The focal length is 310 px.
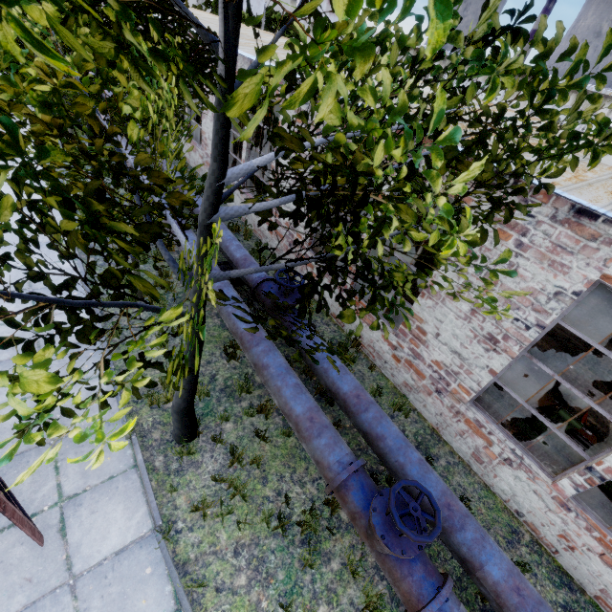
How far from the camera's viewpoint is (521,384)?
289 inches

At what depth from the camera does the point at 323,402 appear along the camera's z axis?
21.9ft

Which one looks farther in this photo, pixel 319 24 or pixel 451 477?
pixel 451 477

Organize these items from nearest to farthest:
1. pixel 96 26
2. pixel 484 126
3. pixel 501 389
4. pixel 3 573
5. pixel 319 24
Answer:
pixel 319 24
pixel 96 26
pixel 484 126
pixel 3 573
pixel 501 389

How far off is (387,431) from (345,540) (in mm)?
1813

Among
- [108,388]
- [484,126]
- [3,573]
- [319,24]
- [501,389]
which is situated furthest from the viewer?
[501,389]

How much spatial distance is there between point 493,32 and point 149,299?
7.58 metres

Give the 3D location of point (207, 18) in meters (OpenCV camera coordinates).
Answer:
(-5.64, -16.54, 17.61)

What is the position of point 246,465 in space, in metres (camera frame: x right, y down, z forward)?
(-1.00, 2.66, 5.11)

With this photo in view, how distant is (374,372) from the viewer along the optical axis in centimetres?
771

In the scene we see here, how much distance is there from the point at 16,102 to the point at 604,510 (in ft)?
32.5

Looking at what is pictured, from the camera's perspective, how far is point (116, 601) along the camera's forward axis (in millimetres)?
3789

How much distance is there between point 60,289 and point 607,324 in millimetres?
18005

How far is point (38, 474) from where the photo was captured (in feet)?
14.9

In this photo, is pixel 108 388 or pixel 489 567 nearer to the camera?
pixel 489 567

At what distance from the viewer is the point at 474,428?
6.12 m

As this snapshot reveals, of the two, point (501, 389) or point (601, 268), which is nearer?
point (601, 268)

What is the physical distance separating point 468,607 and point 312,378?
437 cm

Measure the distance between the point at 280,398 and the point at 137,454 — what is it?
8.00 feet

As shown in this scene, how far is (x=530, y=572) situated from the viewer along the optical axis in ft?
16.7

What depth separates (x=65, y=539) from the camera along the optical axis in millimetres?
4082

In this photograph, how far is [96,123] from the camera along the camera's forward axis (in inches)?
96.5

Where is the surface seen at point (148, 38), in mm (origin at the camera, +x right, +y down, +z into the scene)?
(-3225, -5479, 6273)
